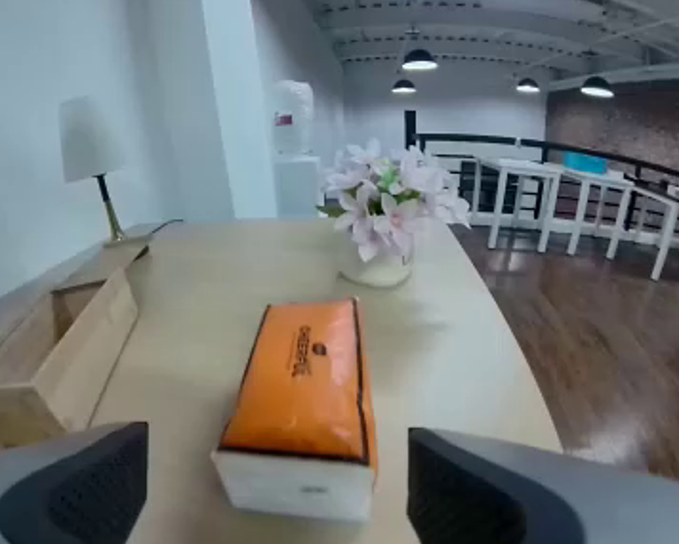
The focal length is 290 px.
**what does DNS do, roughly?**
maps domain names to IP addresses

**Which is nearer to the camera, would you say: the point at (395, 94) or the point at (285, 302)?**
The point at (285, 302).

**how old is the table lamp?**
can't tell from the photo

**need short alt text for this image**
Gripper facing a packet on a table

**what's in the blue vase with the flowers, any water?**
The flowers' pot is whitish, not blue, and its inside isn't visible.

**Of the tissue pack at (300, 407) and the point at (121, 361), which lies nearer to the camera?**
The tissue pack at (300, 407).

